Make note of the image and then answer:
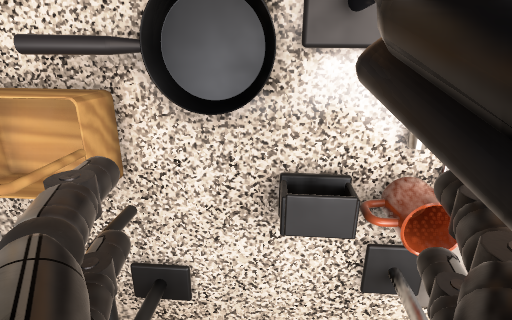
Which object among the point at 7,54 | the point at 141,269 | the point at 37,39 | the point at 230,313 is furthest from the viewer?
the point at 230,313

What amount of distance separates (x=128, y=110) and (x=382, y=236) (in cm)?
41.3

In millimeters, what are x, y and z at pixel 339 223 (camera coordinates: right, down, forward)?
(102, 77, 366)

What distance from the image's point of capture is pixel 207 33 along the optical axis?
0.372 meters

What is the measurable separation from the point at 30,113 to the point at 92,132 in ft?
0.454

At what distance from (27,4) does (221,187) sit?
0.343 metres

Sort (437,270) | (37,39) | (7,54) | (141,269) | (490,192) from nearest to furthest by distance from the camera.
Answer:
1. (490,192)
2. (437,270)
3. (37,39)
4. (7,54)
5. (141,269)

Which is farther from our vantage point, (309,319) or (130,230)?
(309,319)

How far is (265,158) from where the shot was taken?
426 mm

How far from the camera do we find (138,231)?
1.584ft

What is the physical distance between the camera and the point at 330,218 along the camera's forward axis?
0.365 meters

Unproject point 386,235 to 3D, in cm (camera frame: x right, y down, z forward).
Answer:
(19.6, 11.4, 45.3)

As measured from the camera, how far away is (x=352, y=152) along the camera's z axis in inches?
16.30

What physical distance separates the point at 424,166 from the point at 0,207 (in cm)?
65.3

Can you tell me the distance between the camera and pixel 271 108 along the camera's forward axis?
40.2 centimetres

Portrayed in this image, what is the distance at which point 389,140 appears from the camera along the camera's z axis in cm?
40.5

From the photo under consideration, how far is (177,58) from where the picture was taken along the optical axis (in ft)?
1.262

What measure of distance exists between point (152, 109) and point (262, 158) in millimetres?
167

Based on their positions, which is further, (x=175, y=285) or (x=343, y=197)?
(x=175, y=285)

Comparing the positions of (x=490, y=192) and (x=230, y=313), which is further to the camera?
(x=230, y=313)

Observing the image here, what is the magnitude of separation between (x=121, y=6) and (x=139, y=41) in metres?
0.065

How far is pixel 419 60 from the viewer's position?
0.126ft

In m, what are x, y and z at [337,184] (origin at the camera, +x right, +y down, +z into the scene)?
(0.113, 0.034, 0.416)
